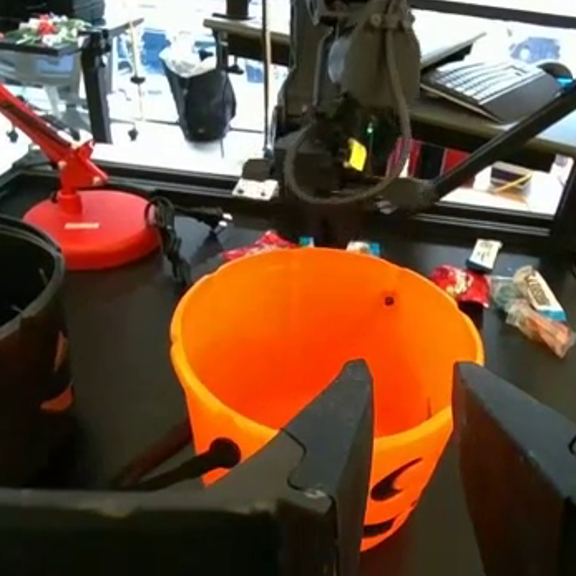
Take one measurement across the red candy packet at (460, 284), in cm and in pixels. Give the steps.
Real size ≈ 6.8 cm
Opposite edges: (430, 276), (489, 292)
Size in the image = √((489 - 430)² + (292 - 276)²) = 61 px
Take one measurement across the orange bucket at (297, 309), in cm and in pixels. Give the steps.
Real size ≈ 16.7 cm
Opposite edges: (187, 292), (445, 443)
Size in the image = √((445 - 187)² + (443 - 292)²) = 299 px
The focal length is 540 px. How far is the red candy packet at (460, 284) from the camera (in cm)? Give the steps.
Depth = focal length × real size / size in the image = 540 × 6.8 / 61 = 60.2 cm
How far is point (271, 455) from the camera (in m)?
0.068
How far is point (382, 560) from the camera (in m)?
0.338
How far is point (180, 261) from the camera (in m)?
0.566
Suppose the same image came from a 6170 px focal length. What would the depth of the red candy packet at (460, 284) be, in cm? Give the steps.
Depth = focal length × real size / size in the image = 6170 × 6.8 / 61 = 687.8 cm
